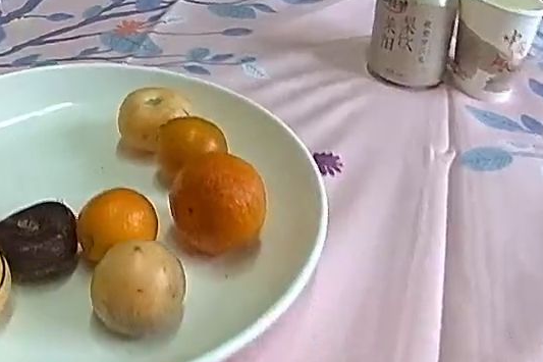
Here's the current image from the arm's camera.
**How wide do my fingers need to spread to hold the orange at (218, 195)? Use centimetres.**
roughly 4.5 centimetres

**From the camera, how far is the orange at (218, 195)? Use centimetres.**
roughly 28.2 centimetres

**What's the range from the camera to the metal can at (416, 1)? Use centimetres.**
roughly 42.5 centimetres

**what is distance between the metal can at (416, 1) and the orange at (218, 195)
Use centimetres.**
roughly 26.1 centimetres

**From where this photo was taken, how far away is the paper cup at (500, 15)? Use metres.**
roughly 0.403 metres

